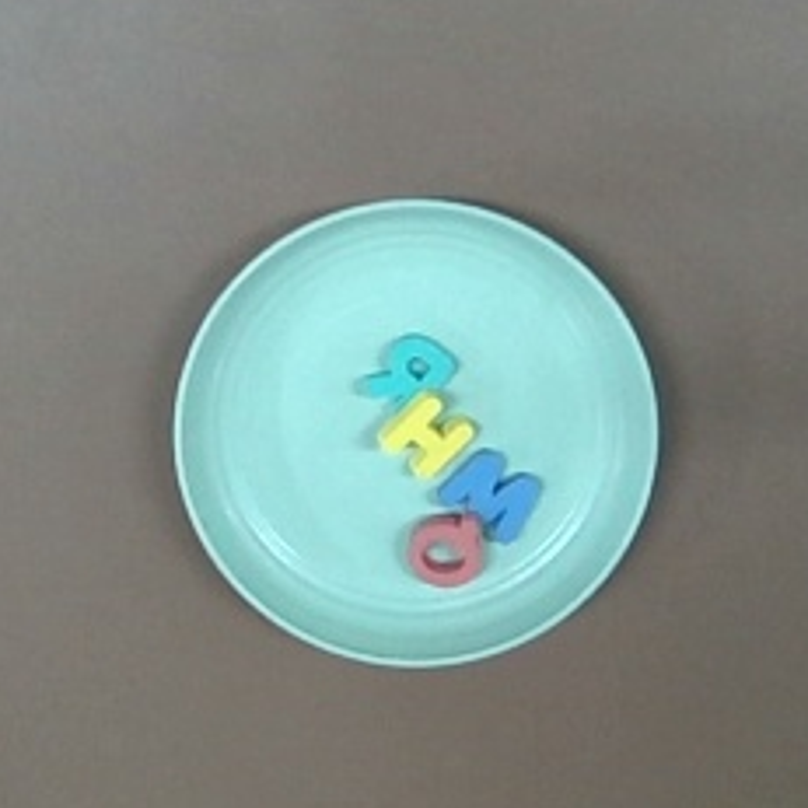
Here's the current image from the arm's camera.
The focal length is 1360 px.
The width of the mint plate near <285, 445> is 202 mm.
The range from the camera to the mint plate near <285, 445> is 585 mm.
